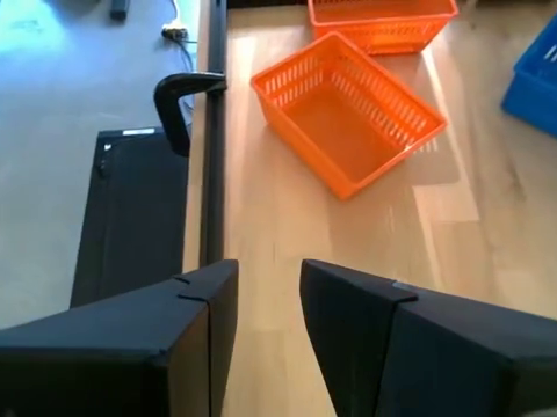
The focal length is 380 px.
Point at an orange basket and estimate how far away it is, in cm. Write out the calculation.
Position in the image: (351, 119)
Endpoints: (297, 153), (382, 69)
Size in the image = sqrt((382 - 297)^2 + (153 - 69)^2) = 120 px
Physical size ≈ 11.9 cm
Distance = focal length * physical size / size in the image = 380 * 11.9 / 120 = 37.7 cm
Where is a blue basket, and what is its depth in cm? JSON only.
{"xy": [554, 97], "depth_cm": 35.8}
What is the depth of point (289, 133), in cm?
38.5
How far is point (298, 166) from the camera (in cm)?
40.1
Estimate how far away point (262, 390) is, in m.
0.312
